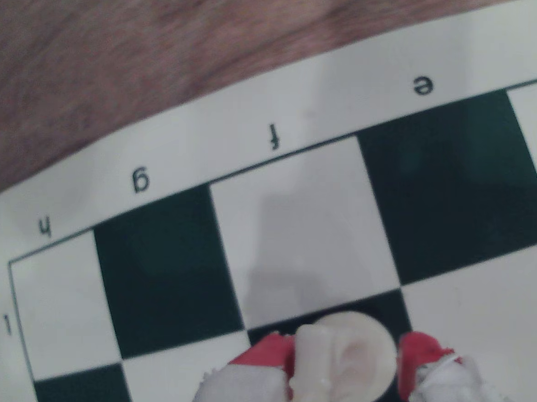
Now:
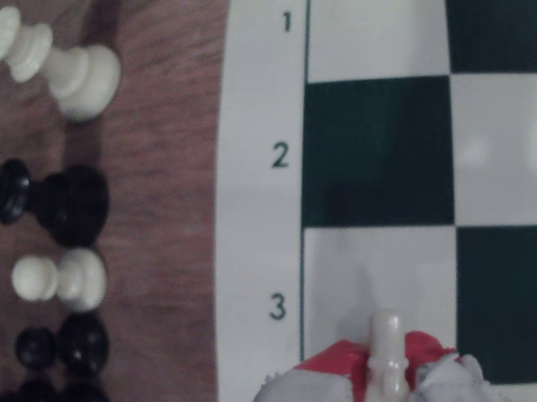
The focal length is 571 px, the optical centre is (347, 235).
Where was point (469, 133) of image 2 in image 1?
out of view
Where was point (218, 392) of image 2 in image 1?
out of view
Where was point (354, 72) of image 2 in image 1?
[58, 365]
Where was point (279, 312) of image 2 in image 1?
out of view
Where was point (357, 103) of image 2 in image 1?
[67, 394]
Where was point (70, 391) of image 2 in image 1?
out of view
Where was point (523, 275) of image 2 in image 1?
out of view
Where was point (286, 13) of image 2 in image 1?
[5, 311]
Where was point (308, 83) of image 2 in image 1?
[34, 378]
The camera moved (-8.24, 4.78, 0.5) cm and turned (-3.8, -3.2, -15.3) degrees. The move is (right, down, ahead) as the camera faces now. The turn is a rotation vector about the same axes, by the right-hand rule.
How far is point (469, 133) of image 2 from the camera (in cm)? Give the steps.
In image 1: out of view, so can't triangulate
Depth ≈ 13.2 cm
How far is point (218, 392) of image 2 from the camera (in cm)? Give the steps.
In image 1: out of view, so can't triangulate
Depth ≈ 14.0 cm
